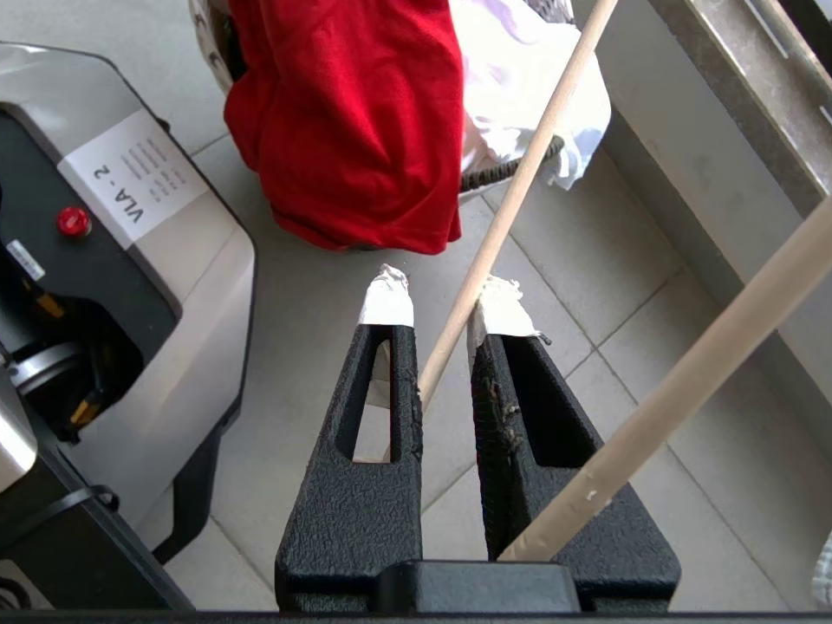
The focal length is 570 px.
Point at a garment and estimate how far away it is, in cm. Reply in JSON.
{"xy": [345, 98], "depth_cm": 43.3}
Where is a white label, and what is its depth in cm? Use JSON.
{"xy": [137, 176], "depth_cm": 52.7}
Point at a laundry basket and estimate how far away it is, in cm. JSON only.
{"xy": [218, 42], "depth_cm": 49.3}
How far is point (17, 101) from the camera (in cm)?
51.3
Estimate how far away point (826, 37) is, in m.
0.650
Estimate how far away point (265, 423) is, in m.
0.753
